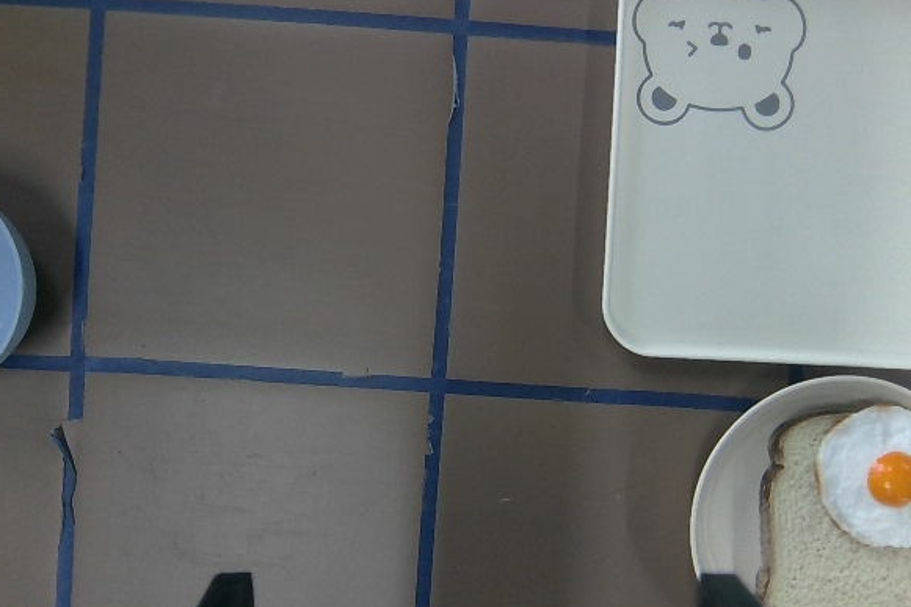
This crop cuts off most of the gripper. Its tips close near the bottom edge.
Question: how much left or right till im lined up with the bread
In m, please.
Answer: right by 0.253 metres

Question: Left of the end effector or right of it, where's the plate @ <725, 507>?
Answer: right

Question: How far away along the pointing direction is the bread from the gripper fingertips, in m?
Answer: 0.300 metres

Question: How far does the arm still need to advance before the fingertips are even with the plate @ <725, 507>, in m?
Answer: 0.317 metres

